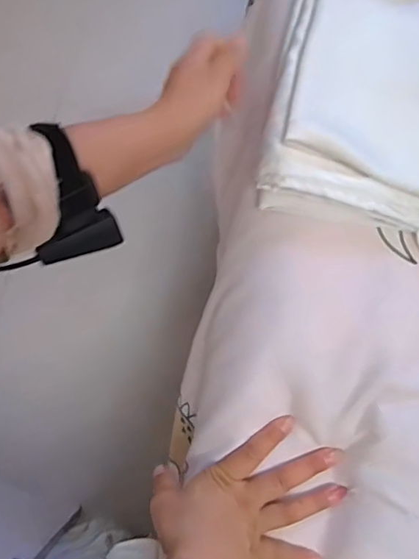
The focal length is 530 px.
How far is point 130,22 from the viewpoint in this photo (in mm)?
1424

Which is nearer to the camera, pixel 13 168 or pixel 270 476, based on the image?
pixel 13 168

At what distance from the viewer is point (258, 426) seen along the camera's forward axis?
0.44m

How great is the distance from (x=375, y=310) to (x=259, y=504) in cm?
18.4

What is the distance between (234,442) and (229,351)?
0.247 feet

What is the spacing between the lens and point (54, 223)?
0.39 m

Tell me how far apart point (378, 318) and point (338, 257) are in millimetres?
59

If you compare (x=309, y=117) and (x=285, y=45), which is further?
(x=285, y=45)

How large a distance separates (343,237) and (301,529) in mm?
248

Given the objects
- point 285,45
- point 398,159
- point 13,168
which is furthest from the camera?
point 285,45

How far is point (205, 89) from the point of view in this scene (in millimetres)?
420

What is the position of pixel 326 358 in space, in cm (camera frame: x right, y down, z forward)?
(9.4, 6.3, 42.6)

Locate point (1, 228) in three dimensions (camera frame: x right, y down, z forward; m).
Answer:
(-0.142, -0.035, 0.362)

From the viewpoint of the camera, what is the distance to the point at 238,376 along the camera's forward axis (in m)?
0.45

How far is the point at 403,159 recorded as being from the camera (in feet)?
1.37

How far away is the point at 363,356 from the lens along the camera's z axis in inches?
16.72

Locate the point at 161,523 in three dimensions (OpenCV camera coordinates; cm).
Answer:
(-3.5, 17.8, 39.4)

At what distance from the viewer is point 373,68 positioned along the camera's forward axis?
426mm

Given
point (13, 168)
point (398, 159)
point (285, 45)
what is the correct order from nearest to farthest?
1. point (13, 168)
2. point (398, 159)
3. point (285, 45)

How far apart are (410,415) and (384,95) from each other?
0.851 feet

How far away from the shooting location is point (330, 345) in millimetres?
425

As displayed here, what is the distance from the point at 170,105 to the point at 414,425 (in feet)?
1.06
